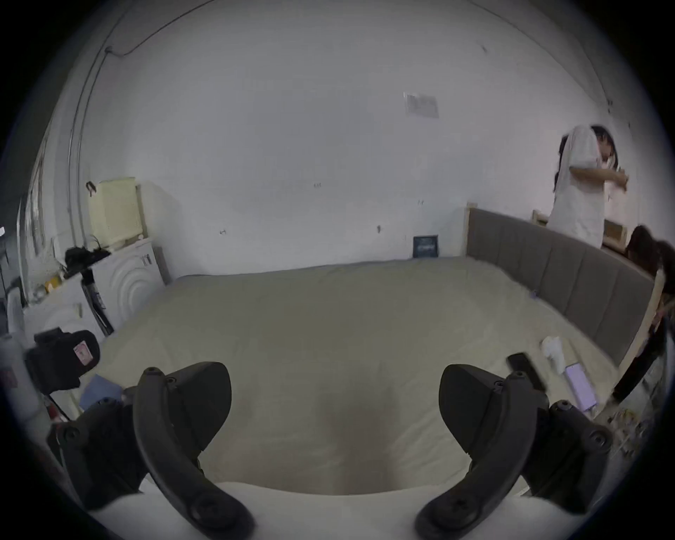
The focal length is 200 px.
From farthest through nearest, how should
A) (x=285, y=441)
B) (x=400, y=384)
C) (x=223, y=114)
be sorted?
1. (x=223, y=114)
2. (x=400, y=384)
3. (x=285, y=441)

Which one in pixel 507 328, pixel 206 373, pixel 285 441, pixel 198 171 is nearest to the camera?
pixel 206 373

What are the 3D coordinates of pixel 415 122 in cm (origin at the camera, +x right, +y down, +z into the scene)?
(46.2, -88.2, 92.4)

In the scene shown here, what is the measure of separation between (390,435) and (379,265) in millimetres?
888

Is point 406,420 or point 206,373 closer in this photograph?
point 206,373

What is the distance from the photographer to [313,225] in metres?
1.141

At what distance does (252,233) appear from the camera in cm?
114.0

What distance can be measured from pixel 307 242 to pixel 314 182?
1.169 feet

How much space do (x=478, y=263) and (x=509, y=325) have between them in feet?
1.751

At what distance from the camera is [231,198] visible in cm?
105.2

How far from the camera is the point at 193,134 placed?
86.4cm

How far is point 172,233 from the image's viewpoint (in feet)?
3.613

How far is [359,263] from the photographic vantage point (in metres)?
1.176

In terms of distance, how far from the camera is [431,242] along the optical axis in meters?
1.196

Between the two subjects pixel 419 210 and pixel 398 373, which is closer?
pixel 398 373

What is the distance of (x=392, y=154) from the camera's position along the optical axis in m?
1.002

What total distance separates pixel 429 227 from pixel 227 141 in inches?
53.66

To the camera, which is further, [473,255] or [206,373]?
[473,255]

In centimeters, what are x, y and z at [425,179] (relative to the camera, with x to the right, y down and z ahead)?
(53.1, -54.9, 105.6)

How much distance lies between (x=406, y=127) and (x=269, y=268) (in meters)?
1.213

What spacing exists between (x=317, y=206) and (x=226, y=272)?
2.468 feet

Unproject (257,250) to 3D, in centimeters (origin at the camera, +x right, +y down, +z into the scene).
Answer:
(-49.7, -12.5, 117.9)

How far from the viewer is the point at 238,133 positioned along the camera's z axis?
2.970 feet
